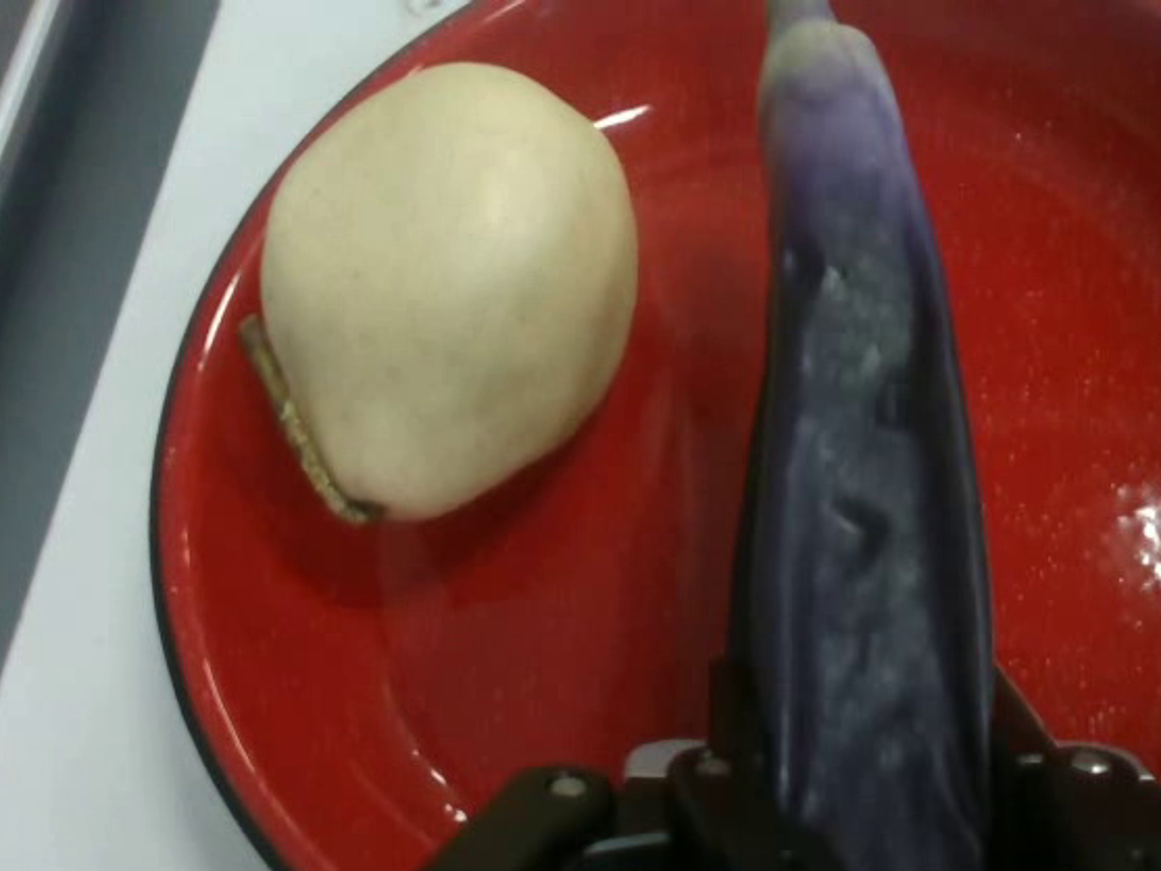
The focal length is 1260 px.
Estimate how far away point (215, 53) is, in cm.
34.3
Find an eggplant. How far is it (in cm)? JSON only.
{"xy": [870, 605], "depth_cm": 16.0}
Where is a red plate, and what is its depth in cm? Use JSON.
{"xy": [540, 628], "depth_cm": 26.2}
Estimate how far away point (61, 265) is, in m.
0.32
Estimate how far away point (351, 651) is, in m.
0.26
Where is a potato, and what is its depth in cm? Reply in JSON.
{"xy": [449, 288], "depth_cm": 22.5}
